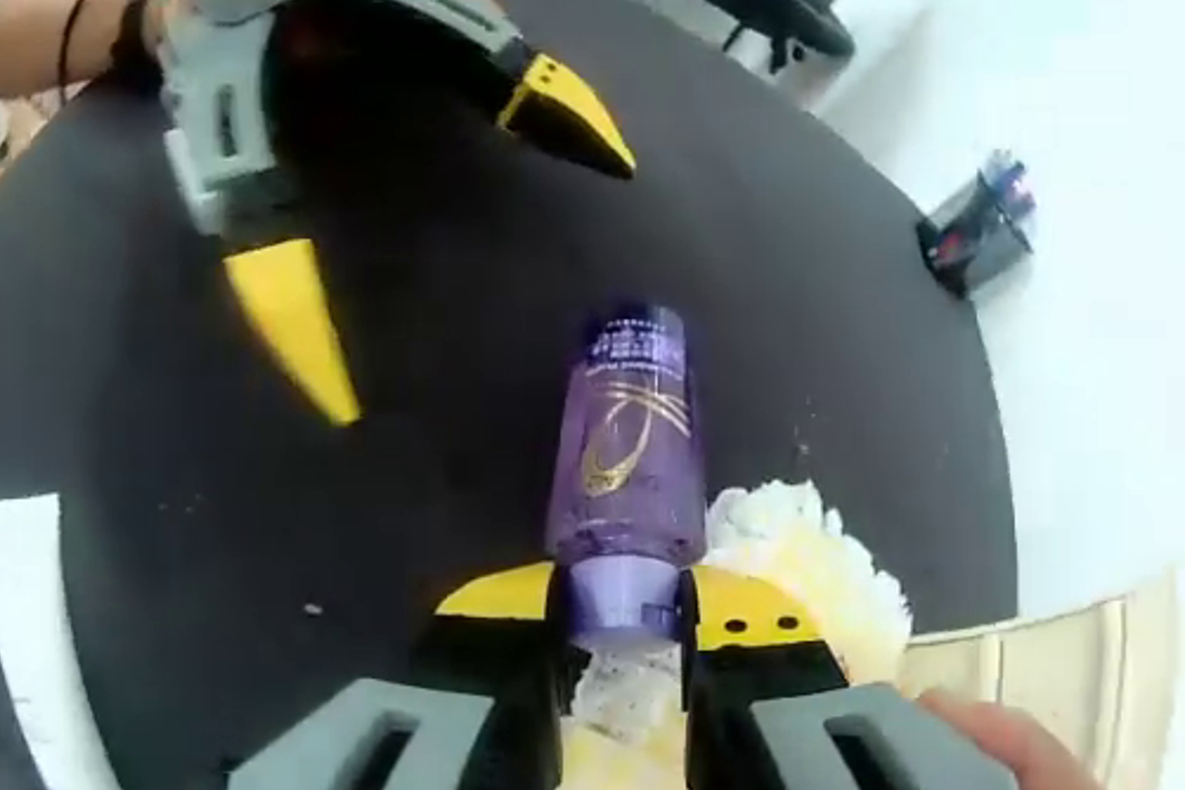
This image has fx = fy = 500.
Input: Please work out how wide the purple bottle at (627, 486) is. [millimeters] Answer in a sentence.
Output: For the purple bottle at (627, 486), the width is 38 mm.
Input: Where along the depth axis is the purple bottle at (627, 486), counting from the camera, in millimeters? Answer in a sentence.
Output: The purple bottle at (627, 486) lies at roughly 116 mm from the camera.
